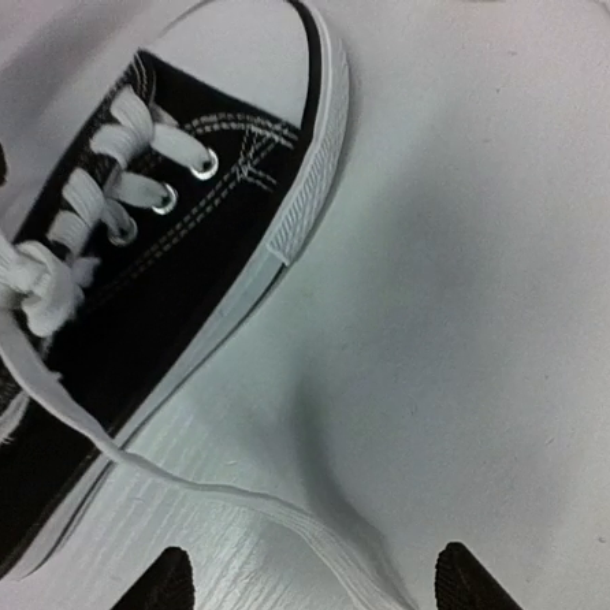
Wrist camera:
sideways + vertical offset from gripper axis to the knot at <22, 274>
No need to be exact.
0.08 m to the left, 0.05 m up
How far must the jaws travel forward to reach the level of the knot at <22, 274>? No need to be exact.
0.04 m
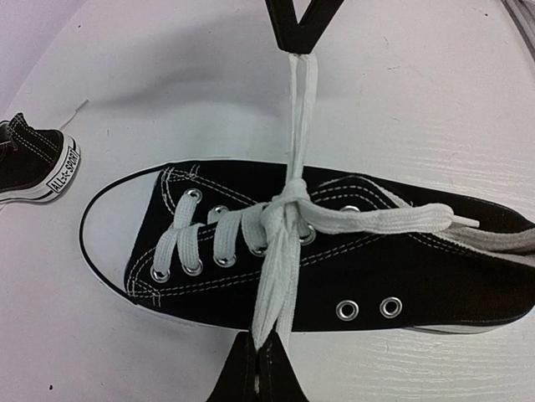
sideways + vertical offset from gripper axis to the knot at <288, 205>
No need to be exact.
0.01 m to the right, 0.05 m up
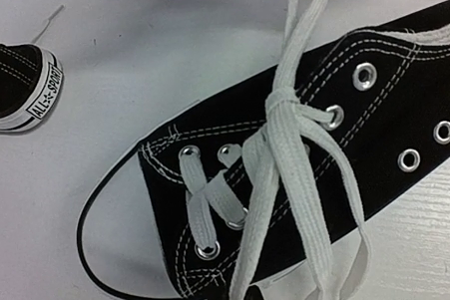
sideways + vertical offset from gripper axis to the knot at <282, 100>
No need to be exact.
0.01 m to the right, 0.05 m up
